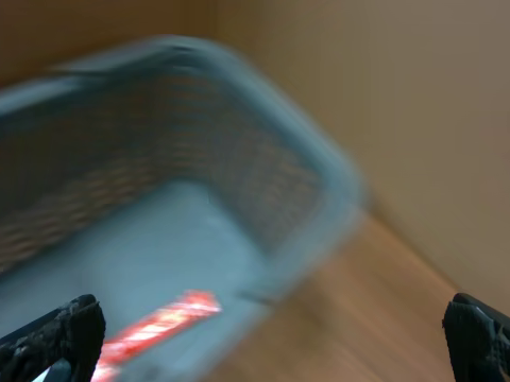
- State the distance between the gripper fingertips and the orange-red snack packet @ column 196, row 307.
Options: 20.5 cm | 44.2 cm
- 44.2 cm
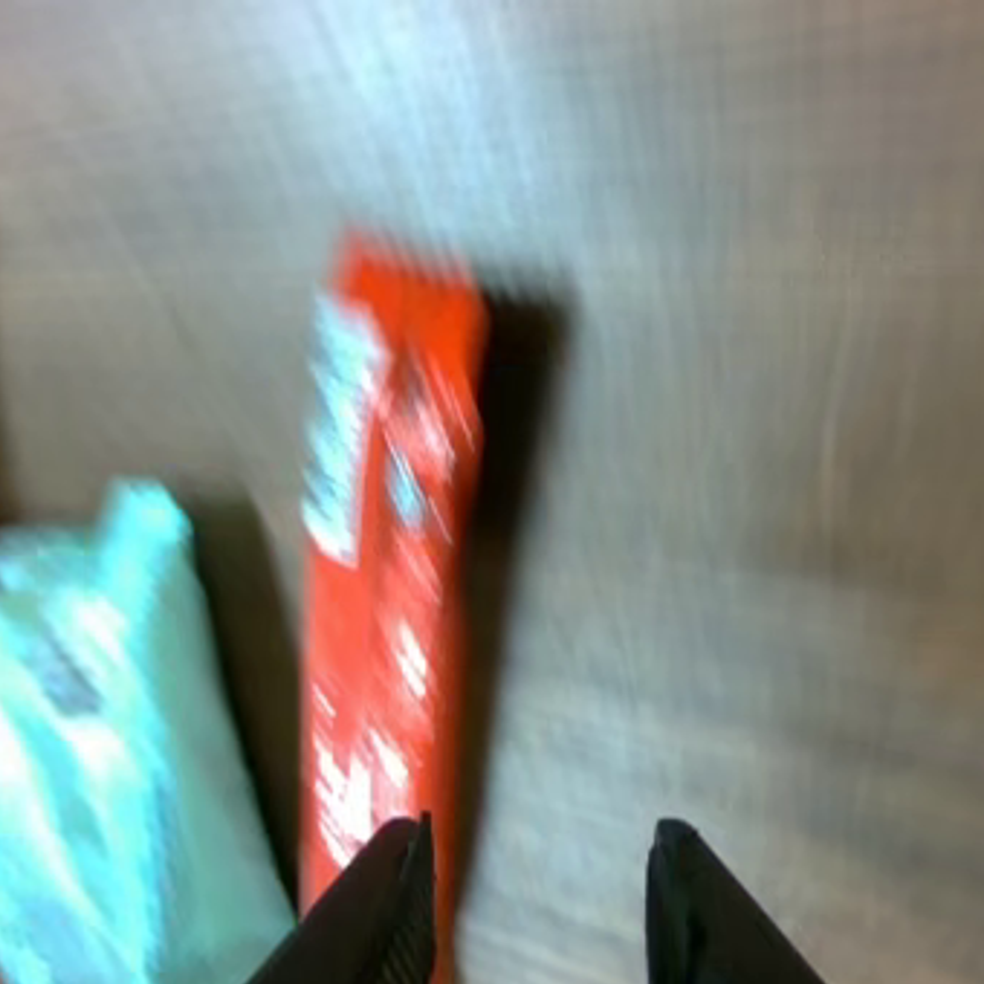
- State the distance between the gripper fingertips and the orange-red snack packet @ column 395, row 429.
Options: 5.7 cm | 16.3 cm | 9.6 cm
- 5.7 cm
